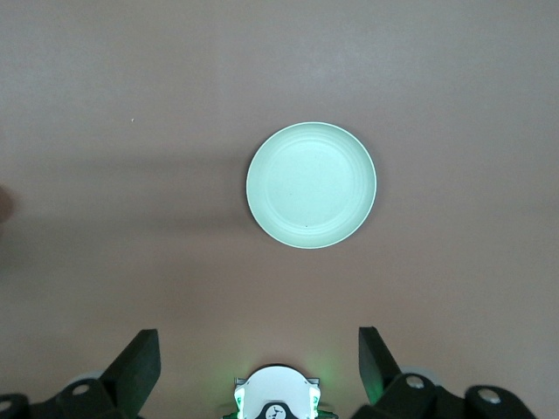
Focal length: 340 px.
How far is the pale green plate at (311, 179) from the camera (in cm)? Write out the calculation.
Real size ≈ 22.6 cm
Edges: (246, 185), (376, 185)
Size in pixels = 376 − 246 = 130 px
Depth = focal length × real size ÷ size in pixels = 340 × 22.6 ÷ 130 = 59.1 cm
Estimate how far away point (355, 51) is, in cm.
54.0
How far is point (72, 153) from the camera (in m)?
0.595
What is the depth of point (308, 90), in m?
0.559
